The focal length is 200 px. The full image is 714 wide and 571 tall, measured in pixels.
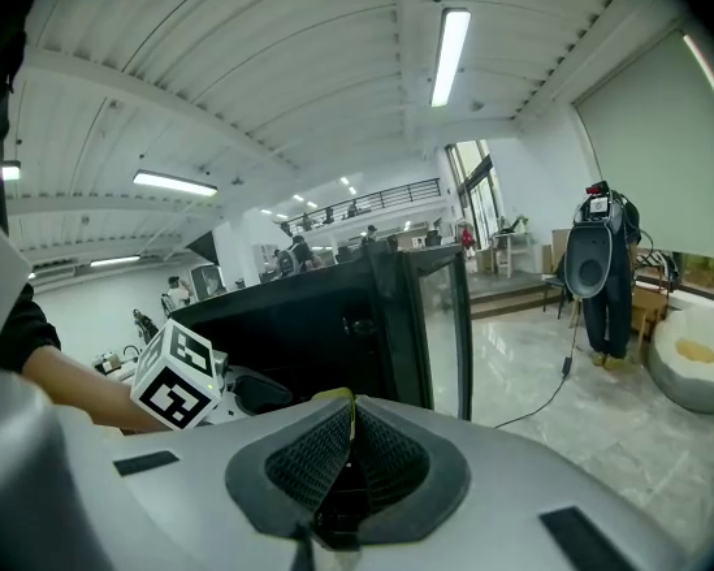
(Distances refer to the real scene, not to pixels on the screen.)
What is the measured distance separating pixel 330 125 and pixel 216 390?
3060mm

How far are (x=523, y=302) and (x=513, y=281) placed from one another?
2.049 ft

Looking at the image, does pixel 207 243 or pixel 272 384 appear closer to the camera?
pixel 272 384

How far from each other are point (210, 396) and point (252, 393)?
0.324 feet

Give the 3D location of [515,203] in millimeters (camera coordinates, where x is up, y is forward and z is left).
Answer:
(1600, 3052, -3008)

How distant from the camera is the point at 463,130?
2514mm

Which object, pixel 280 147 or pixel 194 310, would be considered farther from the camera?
pixel 280 147

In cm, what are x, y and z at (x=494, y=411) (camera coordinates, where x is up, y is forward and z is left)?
(-79.2, 96.8, -89.2)

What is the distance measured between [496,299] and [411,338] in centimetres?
310.0

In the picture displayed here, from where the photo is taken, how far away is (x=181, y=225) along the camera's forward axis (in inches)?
129.37

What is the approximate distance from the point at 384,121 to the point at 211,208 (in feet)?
11.370

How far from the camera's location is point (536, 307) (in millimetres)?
2228

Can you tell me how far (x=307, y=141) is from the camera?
2434mm

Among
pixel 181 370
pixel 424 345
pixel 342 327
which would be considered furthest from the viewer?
pixel 342 327

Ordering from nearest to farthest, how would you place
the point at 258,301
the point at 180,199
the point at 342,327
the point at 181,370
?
the point at 181,370 < the point at 258,301 < the point at 342,327 < the point at 180,199

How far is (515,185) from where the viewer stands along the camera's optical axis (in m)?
2.899

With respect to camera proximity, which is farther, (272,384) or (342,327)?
(342,327)

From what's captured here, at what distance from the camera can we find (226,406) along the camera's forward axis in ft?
0.602

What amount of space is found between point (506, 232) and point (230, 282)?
564.4cm

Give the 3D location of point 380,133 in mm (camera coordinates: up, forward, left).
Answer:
(2361, 2651, -368)

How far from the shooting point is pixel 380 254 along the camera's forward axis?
218 millimetres

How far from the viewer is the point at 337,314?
0.337 meters

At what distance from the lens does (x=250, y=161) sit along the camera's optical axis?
245.0 centimetres
